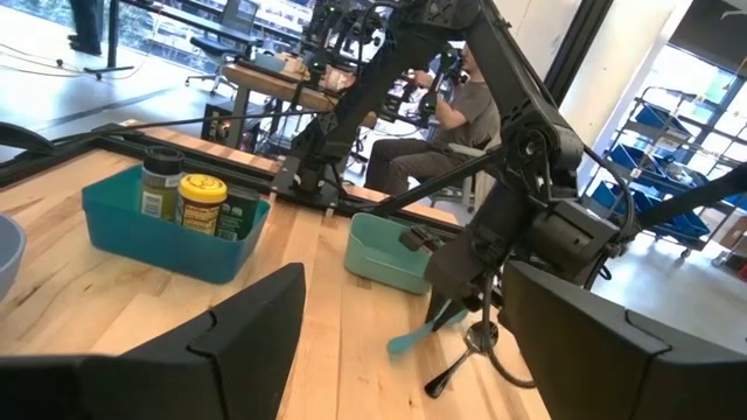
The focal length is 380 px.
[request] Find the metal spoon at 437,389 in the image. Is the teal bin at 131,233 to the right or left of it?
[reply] Left.
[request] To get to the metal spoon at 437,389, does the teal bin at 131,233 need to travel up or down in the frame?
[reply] Down.
